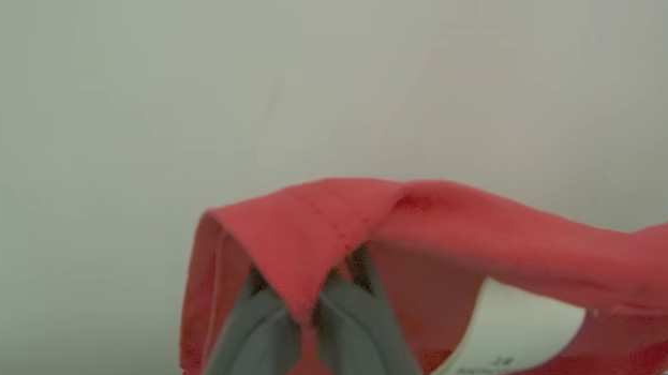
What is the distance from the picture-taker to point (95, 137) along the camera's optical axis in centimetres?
31.0

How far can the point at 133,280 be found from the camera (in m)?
0.36

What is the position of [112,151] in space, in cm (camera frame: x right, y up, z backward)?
(-13.9, 2.2, -31.7)

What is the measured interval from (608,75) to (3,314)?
477 millimetres

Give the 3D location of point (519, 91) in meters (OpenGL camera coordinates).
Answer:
(0.137, 0.072, -0.395)

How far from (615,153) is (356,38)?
0.853 ft

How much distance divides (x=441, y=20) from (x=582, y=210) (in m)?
0.23

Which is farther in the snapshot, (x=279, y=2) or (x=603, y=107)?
(x=603, y=107)

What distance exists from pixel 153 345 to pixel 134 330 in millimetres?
21

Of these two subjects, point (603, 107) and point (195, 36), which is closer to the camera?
point (195, 36)

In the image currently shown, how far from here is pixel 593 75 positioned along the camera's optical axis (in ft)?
1.35

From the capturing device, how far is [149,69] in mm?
302

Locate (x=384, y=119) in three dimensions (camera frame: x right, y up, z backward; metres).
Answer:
(0.034, 0.048, -0.369)

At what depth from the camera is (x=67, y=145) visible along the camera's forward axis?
0.31 meters

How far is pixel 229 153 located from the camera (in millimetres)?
343

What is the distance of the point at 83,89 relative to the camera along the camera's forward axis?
0.29 m

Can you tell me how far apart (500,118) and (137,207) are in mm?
270

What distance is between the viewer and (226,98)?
32.5cm

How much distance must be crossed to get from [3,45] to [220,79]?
122mm

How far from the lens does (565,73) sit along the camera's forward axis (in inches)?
15.81
